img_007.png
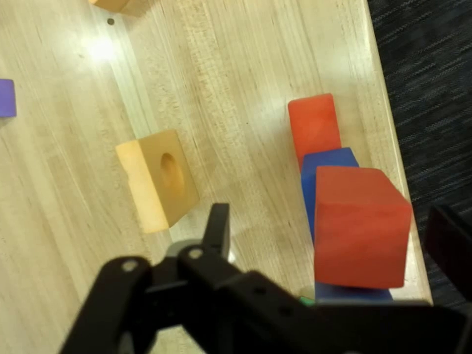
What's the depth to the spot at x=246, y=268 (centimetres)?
37.2 cm
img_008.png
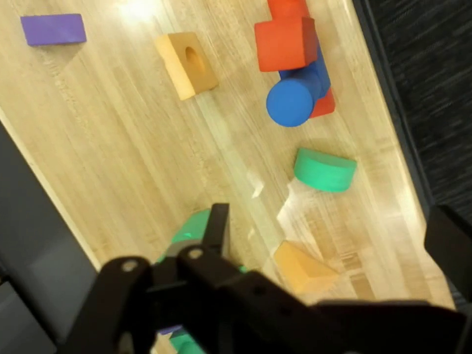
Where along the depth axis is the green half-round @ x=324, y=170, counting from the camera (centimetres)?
45.9 cm
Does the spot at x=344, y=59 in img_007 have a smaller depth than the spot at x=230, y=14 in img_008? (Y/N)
Y
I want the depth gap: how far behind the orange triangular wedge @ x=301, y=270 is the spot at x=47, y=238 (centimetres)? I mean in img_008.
214.4 cm
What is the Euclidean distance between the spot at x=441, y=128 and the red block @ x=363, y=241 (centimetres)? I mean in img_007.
125.5 cm
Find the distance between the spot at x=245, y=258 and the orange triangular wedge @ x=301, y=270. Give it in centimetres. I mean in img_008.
11.0 cm
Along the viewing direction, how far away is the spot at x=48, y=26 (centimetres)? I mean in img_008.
50.9 cm
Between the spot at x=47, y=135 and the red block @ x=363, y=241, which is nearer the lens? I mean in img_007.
The red block @ x=363, y=241
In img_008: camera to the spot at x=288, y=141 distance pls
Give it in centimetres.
49.9 cm
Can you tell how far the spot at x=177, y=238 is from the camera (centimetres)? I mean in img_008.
53.5 cm
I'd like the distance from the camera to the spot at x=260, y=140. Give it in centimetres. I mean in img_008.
51.2 cm
